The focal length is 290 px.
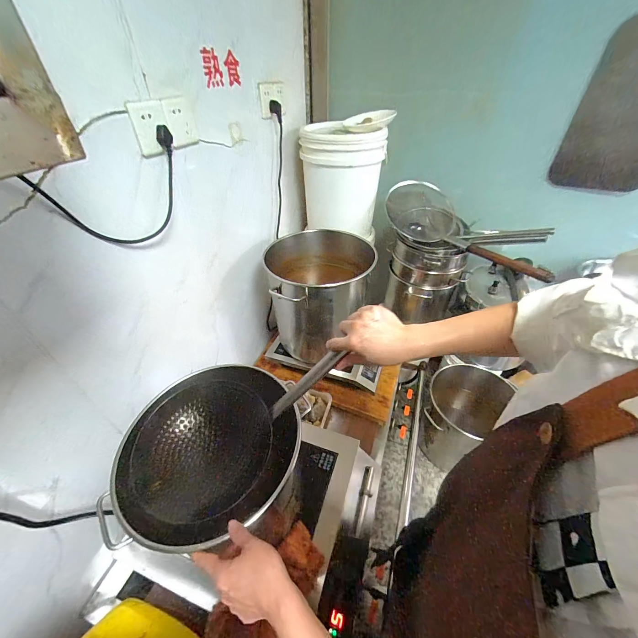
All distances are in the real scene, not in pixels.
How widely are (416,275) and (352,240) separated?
316 mm

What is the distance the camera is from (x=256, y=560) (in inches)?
12.48

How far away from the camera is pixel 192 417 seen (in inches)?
20.41

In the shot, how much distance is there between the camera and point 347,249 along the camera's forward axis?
1077 millimetres

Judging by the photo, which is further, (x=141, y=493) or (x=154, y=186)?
(x=154, y=186)

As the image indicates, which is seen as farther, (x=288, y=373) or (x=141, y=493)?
(x=288, y=373)

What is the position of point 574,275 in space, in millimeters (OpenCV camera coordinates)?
(1152, -195, 1296)

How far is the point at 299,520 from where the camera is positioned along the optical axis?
1.961 feet

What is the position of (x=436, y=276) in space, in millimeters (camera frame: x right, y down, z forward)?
(467, -168, 1143)

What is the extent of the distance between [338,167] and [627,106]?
0.990 m

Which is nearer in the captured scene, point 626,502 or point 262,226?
point 626,502

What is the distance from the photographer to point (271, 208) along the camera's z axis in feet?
4.035

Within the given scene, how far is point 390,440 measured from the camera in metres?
1.397

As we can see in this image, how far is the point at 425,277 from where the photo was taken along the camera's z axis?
1158 millimetres

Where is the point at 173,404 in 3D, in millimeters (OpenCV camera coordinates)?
(-262, 154, 516)

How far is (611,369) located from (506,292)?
3.587 feet

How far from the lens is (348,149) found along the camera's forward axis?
98.7 centimetres

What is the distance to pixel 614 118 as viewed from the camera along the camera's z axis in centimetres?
97.8

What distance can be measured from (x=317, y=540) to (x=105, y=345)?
0.632 metres

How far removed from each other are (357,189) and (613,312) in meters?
1.160

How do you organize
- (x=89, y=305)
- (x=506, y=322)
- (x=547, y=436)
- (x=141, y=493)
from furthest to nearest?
1. (x=89, y=305)
2. (x=141, y=493)
3. (x=506, y=322)
4. (x=547, y=436)

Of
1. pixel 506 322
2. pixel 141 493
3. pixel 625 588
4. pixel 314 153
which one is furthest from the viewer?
pixel 314 153

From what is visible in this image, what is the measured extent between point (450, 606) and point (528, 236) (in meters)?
1.103
